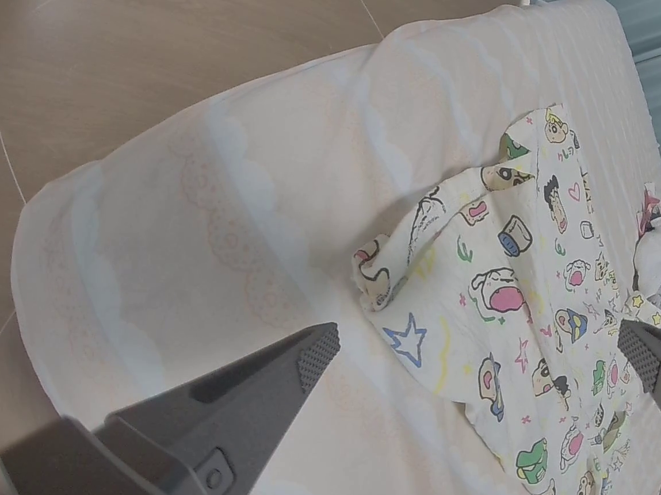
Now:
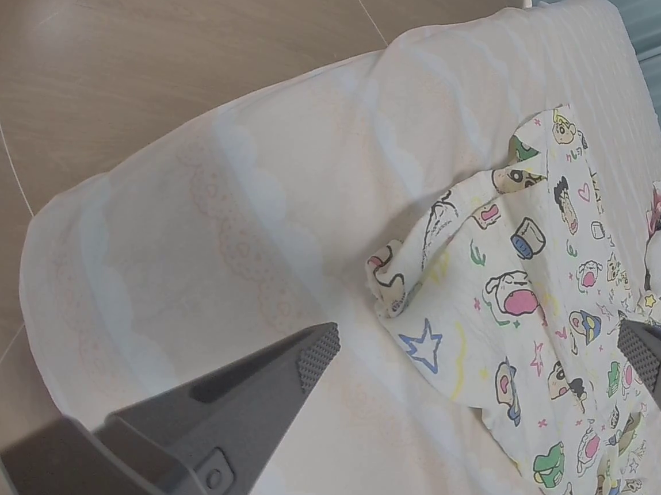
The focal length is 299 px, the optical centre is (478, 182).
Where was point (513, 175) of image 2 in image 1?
[502, 173]
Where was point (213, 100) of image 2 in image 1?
[207, 89]
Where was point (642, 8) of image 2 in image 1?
[642, 9]
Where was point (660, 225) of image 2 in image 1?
[650, 226]
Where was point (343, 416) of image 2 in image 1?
[327, 407]
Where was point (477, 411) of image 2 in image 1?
[460, 406]
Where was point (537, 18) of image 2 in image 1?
[534, 16]
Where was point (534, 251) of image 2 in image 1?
[520, 249]
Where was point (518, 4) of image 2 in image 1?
[516, 2]
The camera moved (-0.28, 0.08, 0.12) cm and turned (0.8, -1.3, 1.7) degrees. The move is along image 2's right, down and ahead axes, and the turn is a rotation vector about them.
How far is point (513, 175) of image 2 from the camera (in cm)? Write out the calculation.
Same point in image 1: (502, 173)
Lens distortion: small
Corrected for the turn = (502, 173) rotated by (-0.8, 1.3, -1.7) degrees = (509, 176)
Shift in x = 509 - 513 = -4 px, too small to triangulate
Estimated depth ≈ 20.2 cm
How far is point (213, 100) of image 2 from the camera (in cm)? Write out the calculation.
Same point in image 1: (207, 89)
Lens distortion: too large to triangulate
Estimated depth ≈ 39.9 cm
